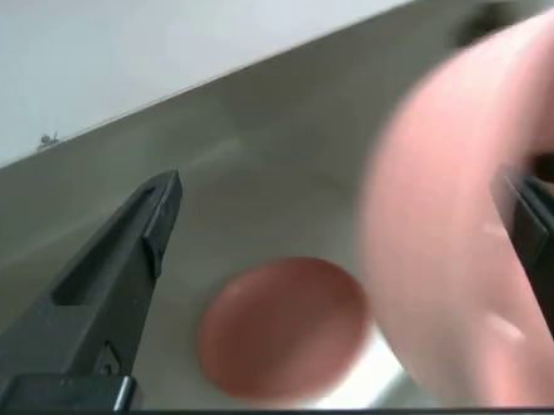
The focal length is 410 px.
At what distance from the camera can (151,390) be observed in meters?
0.373

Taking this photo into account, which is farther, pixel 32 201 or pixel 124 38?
pixel 32 201

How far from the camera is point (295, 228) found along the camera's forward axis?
1.759ft

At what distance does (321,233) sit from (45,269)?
1.183ft

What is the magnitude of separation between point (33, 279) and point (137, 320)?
1.735 ft

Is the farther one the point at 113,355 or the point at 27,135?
the point at 27,135

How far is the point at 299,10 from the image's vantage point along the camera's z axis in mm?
155

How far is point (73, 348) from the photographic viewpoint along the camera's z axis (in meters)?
0.071

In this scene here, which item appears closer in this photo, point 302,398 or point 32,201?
point 302,398

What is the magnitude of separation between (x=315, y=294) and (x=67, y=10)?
1.132 feet

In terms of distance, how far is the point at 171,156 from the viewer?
2.224ft

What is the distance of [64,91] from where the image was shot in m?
0.116

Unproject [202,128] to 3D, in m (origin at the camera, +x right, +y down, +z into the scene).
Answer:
(-0.122, -0.129, 0.687)

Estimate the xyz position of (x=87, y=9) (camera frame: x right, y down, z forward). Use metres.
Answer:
(-0.049, -0.052, 0.111)

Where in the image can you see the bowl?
(450,226)

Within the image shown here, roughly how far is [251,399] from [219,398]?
0.032 m

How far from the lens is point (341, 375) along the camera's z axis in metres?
0.346

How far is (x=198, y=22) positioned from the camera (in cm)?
13.2
